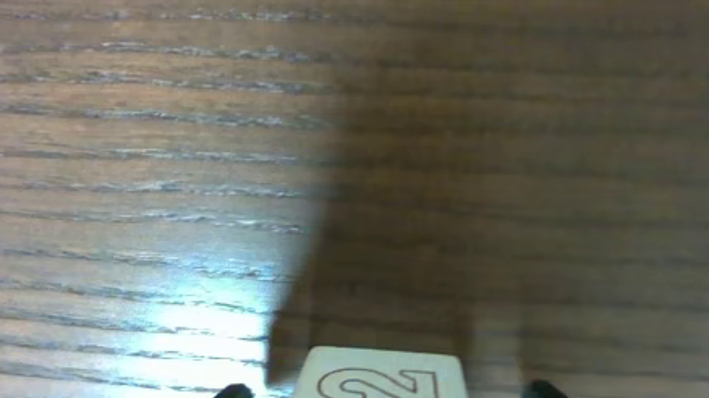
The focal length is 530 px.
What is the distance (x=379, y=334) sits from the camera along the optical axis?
0.102m

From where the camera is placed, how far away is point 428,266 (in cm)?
9.9

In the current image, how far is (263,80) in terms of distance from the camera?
9.7cm

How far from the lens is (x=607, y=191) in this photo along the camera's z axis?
9.4 cm

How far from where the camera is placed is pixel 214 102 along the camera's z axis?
0.099 m

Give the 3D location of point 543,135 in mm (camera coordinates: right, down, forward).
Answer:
(34, -12, 94)

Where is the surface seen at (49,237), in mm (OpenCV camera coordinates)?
(-60, 8, 106)

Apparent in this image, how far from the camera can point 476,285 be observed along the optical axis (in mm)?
99

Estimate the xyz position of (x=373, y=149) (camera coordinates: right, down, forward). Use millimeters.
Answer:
(4, -9, 97)

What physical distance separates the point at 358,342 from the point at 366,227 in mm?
23

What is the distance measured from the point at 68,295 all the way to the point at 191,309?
2.5 cm

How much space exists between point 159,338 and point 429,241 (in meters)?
0.058

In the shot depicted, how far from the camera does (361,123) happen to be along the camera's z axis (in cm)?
9.7

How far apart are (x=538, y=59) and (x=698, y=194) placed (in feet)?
0.127

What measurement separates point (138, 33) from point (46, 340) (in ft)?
0.213

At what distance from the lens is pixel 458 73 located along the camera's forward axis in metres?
0.094

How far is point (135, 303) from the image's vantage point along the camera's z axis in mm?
106
